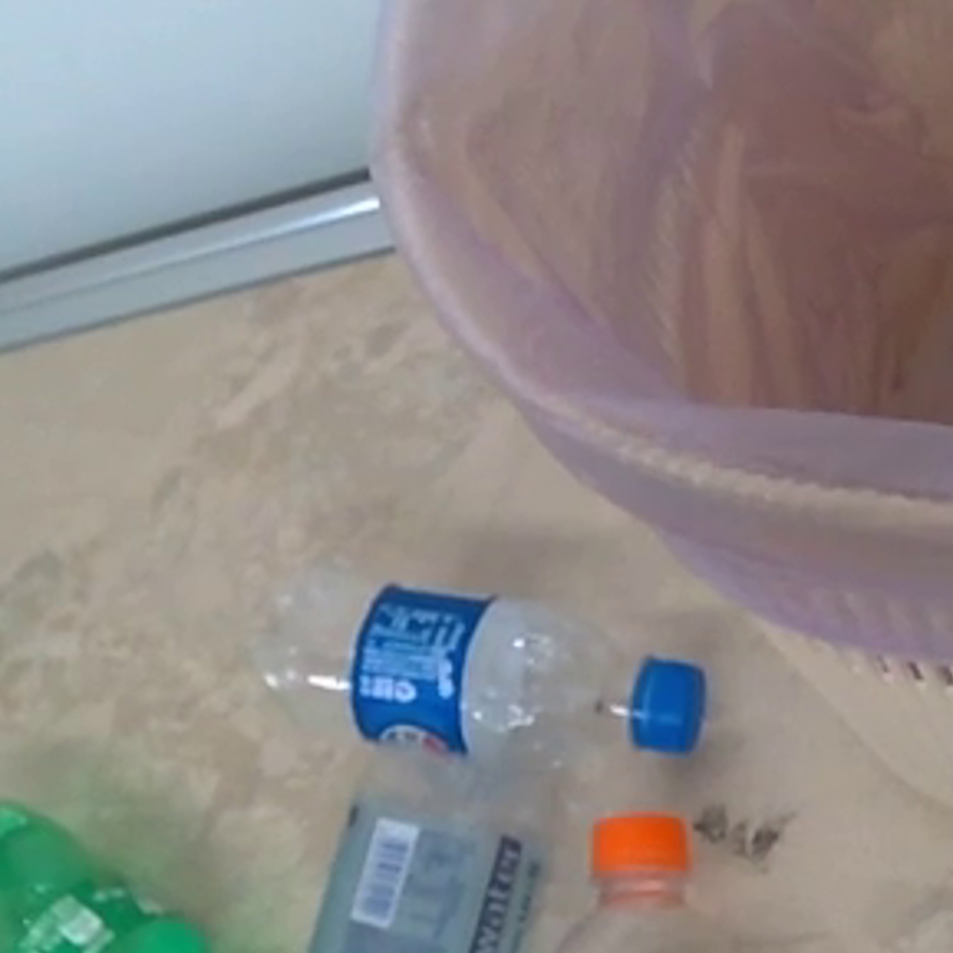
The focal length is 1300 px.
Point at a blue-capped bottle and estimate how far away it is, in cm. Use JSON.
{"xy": [469, 674], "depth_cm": 42.4}
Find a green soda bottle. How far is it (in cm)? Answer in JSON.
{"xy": [21, 911], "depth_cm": 44.9}
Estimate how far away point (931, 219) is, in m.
0.40
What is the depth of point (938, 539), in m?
0.13
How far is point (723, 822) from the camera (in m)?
0.43
